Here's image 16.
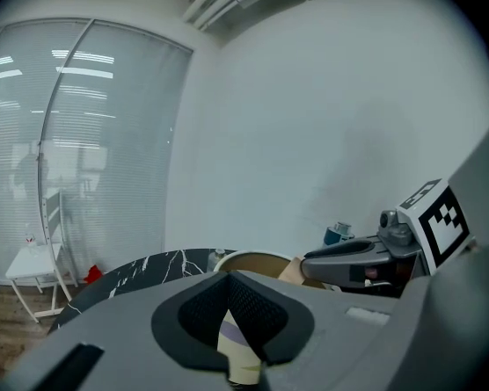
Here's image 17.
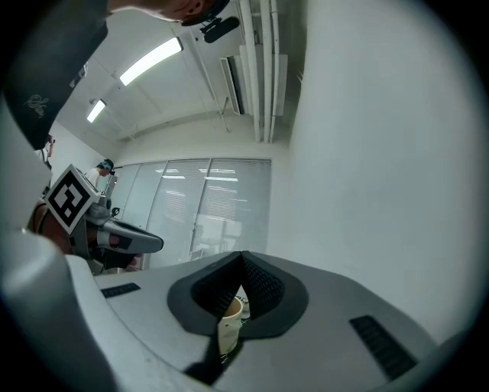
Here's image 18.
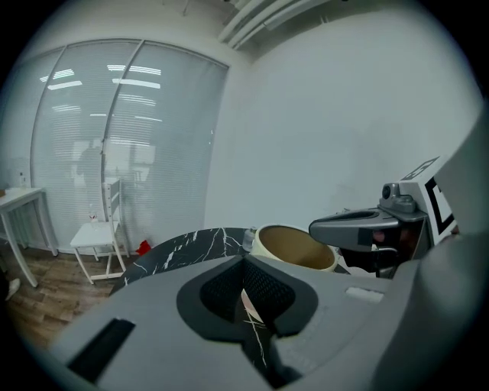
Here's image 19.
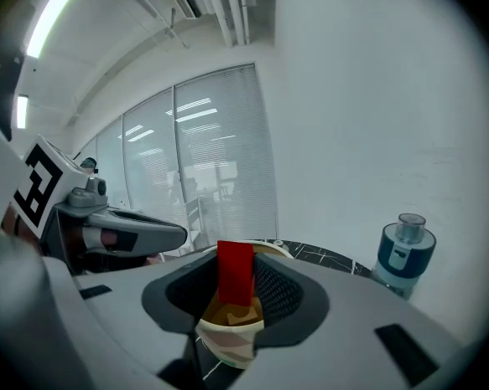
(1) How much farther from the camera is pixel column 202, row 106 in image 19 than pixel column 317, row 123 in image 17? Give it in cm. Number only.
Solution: 55
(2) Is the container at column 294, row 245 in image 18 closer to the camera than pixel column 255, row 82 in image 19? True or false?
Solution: True.
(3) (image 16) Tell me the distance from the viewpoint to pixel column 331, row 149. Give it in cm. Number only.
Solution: 54
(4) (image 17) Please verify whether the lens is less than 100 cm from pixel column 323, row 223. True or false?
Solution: True.
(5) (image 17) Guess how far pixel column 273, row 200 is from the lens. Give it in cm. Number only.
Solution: 160
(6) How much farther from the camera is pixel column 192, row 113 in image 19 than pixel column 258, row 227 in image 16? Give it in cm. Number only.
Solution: 57
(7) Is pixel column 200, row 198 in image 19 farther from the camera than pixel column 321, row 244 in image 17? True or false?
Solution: True.
